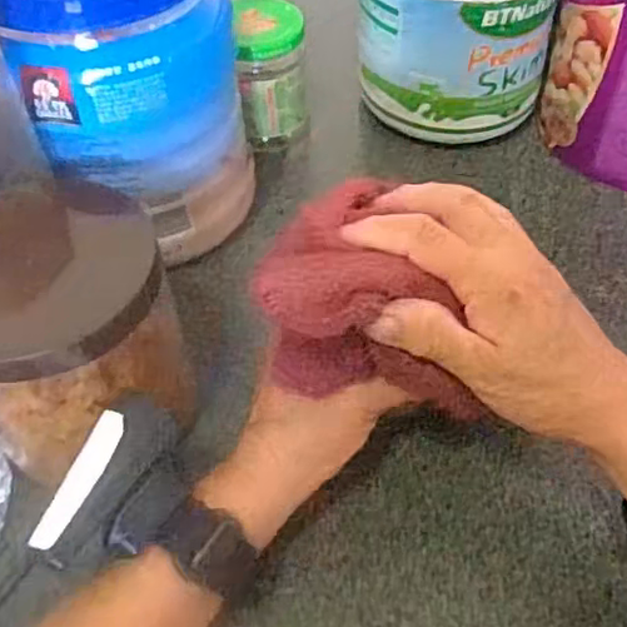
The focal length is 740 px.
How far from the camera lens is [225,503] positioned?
32.3 centimetres

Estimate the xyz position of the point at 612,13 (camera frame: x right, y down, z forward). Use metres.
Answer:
(0.180, -0.182, 0.417)

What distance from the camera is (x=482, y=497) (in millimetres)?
379

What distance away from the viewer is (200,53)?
398mm

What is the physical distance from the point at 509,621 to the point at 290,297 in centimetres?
18.2

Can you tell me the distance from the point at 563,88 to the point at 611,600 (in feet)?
1.066

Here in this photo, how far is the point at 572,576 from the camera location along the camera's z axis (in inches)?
13.92

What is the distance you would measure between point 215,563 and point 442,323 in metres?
0.157

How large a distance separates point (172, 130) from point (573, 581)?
0.306 m

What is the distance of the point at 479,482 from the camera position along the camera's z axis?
0.384 m

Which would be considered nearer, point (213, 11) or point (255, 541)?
point (255, 541)

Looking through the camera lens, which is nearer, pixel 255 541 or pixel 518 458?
pixel 255 541

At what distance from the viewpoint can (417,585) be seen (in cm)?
35.7

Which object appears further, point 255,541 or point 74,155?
point 74,155

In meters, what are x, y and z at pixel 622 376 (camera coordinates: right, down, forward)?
(0.126, 0.025, 0.293)

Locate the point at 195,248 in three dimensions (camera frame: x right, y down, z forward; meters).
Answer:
(-0.070, -0.042, 0.465)

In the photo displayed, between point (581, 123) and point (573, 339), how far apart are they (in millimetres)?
253

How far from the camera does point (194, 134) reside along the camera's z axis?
417 mm

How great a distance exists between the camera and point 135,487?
311 millimetres

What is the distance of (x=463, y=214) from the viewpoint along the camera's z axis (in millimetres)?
327

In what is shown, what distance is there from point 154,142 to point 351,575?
0.241 metres
